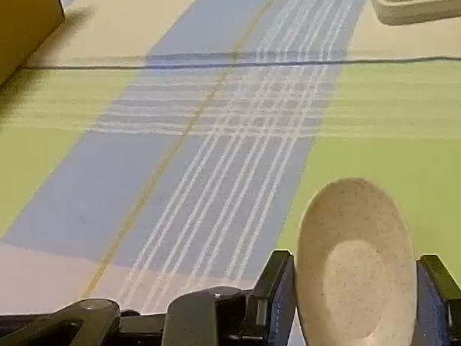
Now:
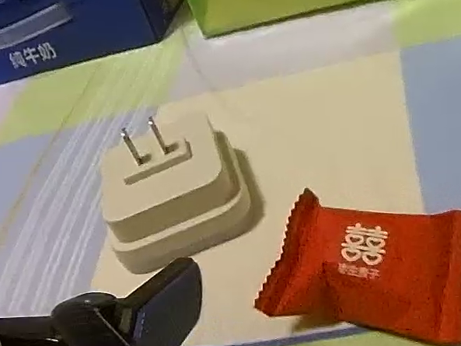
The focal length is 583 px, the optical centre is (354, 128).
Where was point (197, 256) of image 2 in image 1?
[431, 22]
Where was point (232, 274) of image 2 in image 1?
[455, 31]
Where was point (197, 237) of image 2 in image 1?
[435, 9]
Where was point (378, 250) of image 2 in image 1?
out of view
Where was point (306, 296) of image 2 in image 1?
out of view
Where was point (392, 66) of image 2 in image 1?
out of view
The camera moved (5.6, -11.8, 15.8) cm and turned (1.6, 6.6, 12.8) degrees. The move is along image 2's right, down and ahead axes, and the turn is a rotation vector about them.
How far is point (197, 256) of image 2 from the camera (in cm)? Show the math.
Match in image 1: (431, 22)
Lens distortion: too large to triangulate
Estimated depth ~ 23.2 cm
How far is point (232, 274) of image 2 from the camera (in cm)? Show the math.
Match in image 1: (455, 31)
Lens distortion: too large to triangulate
Estimated depth ~ 22.0 cm
